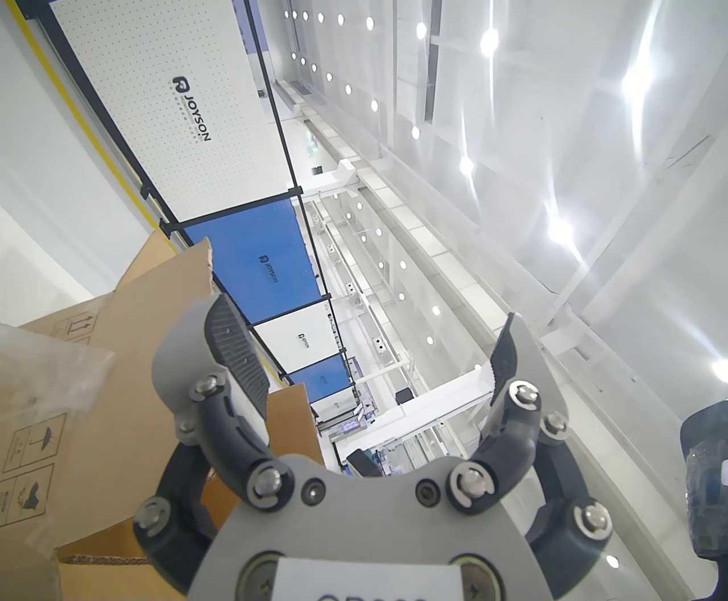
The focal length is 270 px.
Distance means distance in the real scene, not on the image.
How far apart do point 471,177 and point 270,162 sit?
6.508m

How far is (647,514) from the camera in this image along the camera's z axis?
461.2cm

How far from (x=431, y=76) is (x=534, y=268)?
5.838m

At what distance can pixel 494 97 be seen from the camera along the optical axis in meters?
5.763

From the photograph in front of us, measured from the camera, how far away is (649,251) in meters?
4.273

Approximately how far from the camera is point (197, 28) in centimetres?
147.0

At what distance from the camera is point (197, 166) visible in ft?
6.523

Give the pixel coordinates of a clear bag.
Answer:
(45, 363)

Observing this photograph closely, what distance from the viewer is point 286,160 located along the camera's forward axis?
2.210m

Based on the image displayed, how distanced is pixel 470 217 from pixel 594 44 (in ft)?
14.488

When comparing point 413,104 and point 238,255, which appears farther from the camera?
point 413,104

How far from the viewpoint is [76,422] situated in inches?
6.91

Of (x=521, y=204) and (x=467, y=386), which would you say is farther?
(x=467, y=386)

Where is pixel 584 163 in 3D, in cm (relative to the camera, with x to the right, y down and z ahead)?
(392.5, -255.4, 478.6)

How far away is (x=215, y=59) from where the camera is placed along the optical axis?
5.266 ft

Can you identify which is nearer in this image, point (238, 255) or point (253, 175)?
point (253, 175)

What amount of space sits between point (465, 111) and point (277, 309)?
674.7cm

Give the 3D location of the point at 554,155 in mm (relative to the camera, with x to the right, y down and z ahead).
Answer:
(3622, -2896, 5192)
